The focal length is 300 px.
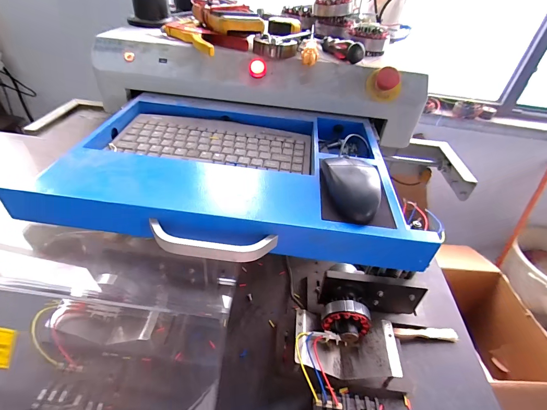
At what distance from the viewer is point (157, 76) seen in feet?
1.72

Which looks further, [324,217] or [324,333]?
[324,333]

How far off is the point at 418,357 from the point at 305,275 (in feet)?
0.91

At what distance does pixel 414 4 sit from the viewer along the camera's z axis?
1.59 metres

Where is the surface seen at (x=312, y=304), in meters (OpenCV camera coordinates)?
(0.084, 0.212, 0.631)

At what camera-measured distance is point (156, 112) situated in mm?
506

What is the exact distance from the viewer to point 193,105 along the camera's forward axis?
0.53m

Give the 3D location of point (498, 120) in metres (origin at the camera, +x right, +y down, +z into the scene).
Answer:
(0.949, -0.355, 1.247)

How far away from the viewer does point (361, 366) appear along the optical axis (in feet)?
1.70

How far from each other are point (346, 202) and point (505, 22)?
4.757 ft

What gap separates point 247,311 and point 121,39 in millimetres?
572

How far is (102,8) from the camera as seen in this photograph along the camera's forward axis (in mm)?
1364

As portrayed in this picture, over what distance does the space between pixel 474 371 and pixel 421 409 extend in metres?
0.14

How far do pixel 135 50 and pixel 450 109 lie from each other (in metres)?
1.23

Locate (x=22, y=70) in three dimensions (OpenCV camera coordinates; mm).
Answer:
(-1208, -650, 1425)

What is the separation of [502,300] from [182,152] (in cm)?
120.1

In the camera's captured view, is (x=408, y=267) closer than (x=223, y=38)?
Yes

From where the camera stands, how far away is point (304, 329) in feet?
1.78

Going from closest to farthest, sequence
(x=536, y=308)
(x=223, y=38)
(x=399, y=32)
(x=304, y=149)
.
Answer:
1. (x=304, y=149)
2. (x=223, y=38)
3. (x=399, y=32)
4. (x=536, y=308)

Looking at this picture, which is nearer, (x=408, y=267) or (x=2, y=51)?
(x=408, y=267)

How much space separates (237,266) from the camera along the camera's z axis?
69.1 cm

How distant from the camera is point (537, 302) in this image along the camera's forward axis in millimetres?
1184

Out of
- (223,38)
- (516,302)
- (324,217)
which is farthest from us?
(516,302)
